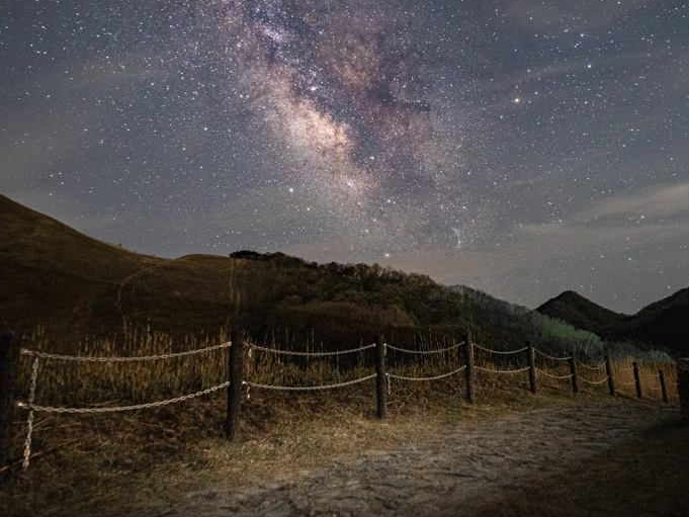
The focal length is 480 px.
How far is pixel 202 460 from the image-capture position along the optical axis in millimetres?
6622

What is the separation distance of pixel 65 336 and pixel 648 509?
19.5 m

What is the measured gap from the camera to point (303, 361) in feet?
48.2

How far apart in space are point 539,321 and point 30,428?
77.3 feet

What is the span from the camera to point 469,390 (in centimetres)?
1181

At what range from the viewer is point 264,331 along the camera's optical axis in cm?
2010

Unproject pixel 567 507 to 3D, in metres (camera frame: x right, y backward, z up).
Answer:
(2.07, -4.40, -2.30)

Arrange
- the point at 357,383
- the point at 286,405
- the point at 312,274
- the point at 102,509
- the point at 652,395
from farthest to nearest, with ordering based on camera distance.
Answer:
1. the point at 312,274
2. the point at 652,395
3. the point at 357,383
4. the point at 286,405
5. the point at 102,509

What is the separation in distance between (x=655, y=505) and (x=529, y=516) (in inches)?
44.4

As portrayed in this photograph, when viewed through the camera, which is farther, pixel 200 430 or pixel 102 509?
pixel 200 430

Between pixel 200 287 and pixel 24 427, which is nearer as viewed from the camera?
pixel 24 427

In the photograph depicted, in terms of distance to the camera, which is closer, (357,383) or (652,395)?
(357,383)

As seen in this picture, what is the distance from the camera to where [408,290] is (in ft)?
81.5

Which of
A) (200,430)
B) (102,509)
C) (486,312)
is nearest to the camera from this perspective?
(102,509)

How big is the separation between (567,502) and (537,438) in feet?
11.7

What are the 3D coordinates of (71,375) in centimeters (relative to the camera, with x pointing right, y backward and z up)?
(-433, -844, -187)

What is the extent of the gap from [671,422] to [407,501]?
598 centimetres

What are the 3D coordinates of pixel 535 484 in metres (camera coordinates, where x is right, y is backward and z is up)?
(2.13, -5.28, -2.50)

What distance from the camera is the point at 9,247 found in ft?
80.3

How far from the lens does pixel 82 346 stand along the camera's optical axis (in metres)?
17.4

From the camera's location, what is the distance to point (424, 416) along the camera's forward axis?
33.3ft

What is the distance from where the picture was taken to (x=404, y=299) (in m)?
23.4

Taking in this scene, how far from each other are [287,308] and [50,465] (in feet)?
52.3
